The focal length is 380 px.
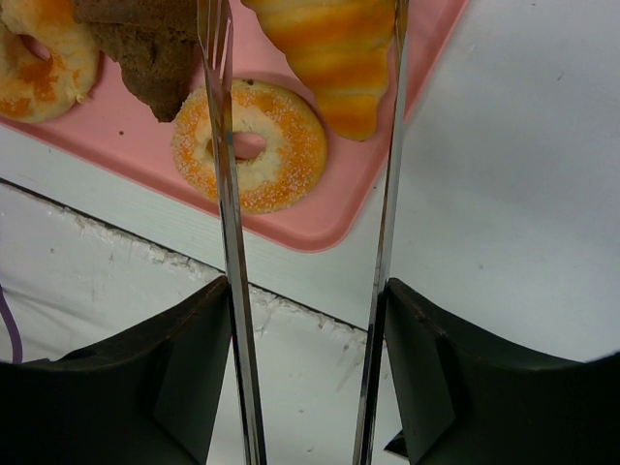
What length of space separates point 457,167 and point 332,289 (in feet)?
0.43

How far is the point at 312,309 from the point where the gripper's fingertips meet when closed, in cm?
17.7

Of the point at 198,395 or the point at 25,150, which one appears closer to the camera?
the point at 198,395

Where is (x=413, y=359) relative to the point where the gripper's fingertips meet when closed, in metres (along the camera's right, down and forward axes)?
(0.029, 0.015, -0.044)

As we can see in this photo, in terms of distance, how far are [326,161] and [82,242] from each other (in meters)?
0.23

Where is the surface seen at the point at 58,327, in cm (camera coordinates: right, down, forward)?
(-24.7, 9.7, 37.6)

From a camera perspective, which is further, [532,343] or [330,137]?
[532,343]

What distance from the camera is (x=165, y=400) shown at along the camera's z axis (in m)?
0.08

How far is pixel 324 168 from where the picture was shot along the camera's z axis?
0.786ft

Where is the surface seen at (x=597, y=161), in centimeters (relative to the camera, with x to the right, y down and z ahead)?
(17.9, -4.3, 23.2)

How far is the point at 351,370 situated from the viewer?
340mm

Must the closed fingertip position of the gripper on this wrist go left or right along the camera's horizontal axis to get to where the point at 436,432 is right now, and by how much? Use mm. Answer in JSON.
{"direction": "right", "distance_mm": 29}

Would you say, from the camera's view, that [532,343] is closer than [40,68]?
No

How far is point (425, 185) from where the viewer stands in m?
0.26

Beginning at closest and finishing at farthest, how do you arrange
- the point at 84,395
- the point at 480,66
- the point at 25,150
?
the point at 84,395 → the point at 480,66 → the point at 25,150

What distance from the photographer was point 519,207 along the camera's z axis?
9.93 inches

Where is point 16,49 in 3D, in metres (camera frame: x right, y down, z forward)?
(-0.185, -0.115, 0.241)

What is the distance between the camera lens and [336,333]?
325mm

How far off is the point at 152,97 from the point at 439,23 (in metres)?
0.17

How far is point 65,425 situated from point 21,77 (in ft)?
0.89

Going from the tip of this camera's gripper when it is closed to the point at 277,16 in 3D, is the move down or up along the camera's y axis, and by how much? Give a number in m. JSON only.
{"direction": "up", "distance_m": 0.122}

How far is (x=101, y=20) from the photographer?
190 mm

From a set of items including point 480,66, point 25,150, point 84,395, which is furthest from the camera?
point 25,150

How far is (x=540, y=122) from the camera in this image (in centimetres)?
22.7

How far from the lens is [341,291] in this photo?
0.30 metres

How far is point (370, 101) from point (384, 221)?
9.0 centimetres

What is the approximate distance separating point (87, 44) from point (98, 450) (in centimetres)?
24.8
